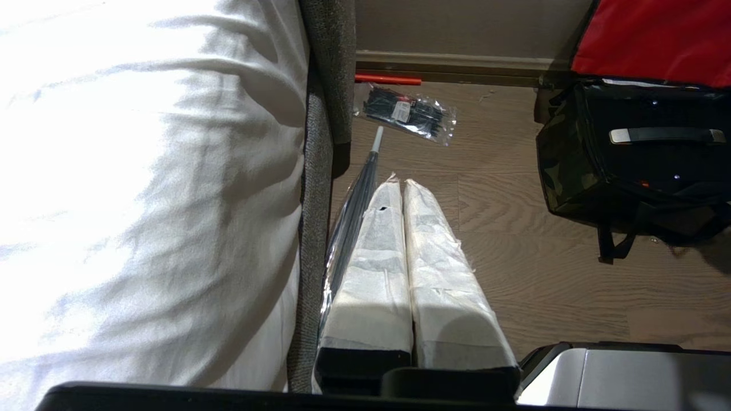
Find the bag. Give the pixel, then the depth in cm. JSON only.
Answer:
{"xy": [571, 165], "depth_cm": 68.5}

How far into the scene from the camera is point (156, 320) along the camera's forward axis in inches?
6.68

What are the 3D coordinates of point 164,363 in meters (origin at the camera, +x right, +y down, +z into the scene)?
(-0.092, 0.068, 0.170)

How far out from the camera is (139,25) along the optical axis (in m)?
0.197

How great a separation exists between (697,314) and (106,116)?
94.8 cm

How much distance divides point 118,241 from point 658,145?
806 mm

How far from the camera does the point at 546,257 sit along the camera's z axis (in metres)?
0.729

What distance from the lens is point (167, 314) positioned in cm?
17.4

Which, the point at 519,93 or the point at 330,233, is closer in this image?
the point at 330,233

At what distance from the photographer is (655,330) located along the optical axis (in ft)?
2.238

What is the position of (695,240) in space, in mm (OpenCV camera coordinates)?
(670, 50, 731)

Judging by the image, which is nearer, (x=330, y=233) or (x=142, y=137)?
(x=142, y=137)

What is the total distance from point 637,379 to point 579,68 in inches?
20.96

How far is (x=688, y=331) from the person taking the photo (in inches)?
26.82

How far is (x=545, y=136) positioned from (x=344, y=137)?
1.432 feet

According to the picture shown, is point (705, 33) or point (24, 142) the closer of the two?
point (24, 142)

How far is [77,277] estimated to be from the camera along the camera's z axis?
156 mm

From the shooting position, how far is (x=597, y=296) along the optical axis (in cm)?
70.3
